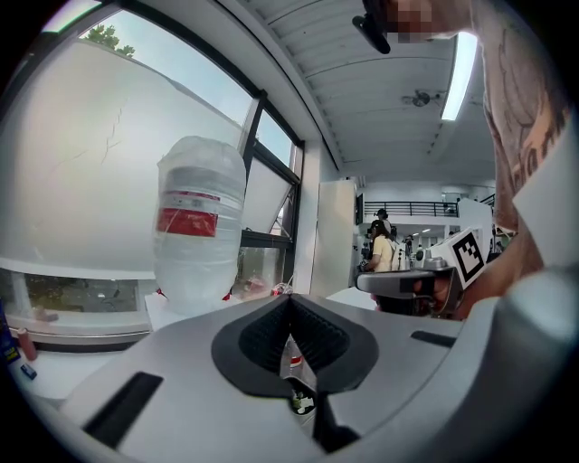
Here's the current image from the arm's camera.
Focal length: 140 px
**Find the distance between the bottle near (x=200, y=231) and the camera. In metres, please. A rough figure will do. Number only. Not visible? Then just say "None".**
0.3

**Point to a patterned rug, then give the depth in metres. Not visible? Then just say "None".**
None

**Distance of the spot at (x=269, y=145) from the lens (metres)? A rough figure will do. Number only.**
1.4

